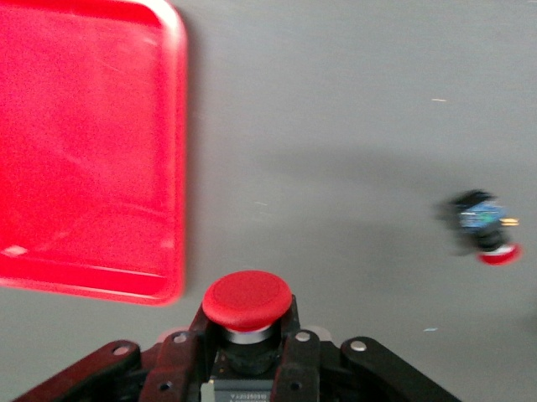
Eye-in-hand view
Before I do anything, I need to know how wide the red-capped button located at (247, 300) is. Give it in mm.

Just about 38 mm.

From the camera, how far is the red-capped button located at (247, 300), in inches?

About 5.3 in.

